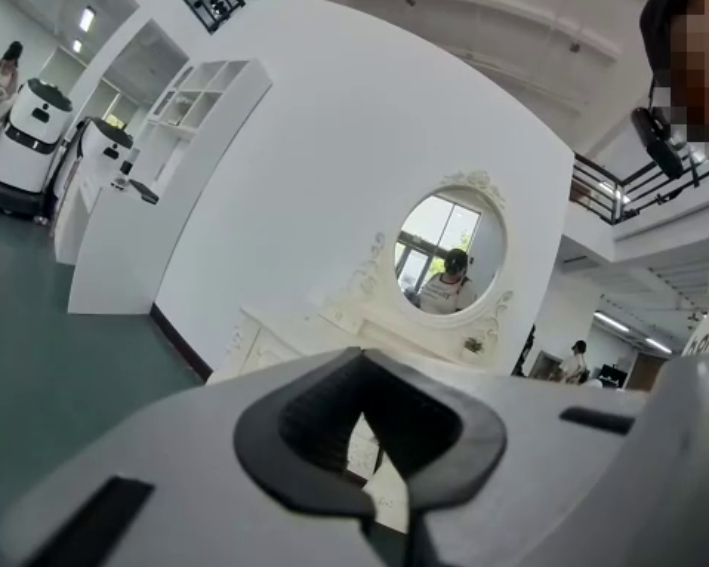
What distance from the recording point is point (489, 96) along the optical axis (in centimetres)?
84.4

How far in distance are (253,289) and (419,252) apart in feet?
2.683

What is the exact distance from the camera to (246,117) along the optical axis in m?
1.185

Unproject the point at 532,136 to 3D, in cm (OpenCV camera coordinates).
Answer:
(92.7, -71.9, 80.0)

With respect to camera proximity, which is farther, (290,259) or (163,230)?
(163,230)

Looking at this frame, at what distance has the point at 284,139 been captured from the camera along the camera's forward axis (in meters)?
1.088

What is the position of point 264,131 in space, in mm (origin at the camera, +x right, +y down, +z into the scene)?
(-579, -931, 1134)

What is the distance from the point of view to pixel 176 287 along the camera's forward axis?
124.0cm

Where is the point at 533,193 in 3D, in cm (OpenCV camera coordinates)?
(83.5, -38.8, 80.4)

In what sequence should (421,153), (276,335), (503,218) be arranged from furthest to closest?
1. (421,153)
2. (503,218)
3. (276,335)

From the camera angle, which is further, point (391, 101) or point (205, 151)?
point (205, 151)

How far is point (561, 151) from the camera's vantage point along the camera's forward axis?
0.768 metres

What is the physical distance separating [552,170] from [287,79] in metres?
1.754

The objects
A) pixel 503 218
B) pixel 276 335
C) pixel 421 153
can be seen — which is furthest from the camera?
pixel 421 153

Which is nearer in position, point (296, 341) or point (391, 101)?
point (296, 341)

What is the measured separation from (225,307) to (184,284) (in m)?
0.396

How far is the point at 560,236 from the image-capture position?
78.2cm

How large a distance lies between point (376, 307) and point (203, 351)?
1.037 metres

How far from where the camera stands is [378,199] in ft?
3.105

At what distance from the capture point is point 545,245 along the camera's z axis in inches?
31.37

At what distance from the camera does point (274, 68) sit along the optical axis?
3.837 ft

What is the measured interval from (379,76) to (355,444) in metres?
1.701

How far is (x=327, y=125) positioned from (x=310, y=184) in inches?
14.83
